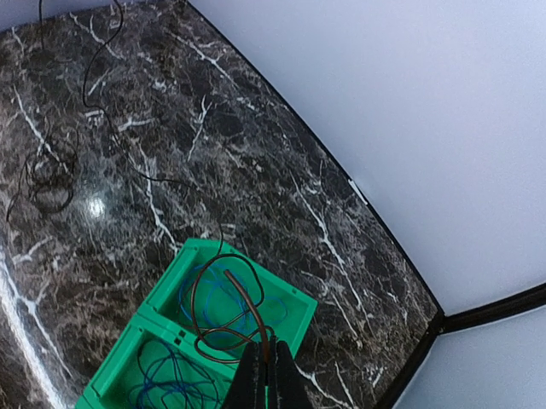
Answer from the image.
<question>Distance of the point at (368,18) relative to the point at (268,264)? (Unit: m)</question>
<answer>roughly 0.468 meters</answer>
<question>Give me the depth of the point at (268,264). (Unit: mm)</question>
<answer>roughly 433 millimeters</answer>
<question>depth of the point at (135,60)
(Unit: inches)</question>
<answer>roughly 21.0 inches</answer>
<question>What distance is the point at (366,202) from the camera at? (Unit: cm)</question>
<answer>roughly 60.5 centimeters</answer>
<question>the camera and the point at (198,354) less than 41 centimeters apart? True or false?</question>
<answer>true</answer>
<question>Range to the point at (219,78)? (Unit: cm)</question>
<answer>roughly 59.5 centimeters</answer>
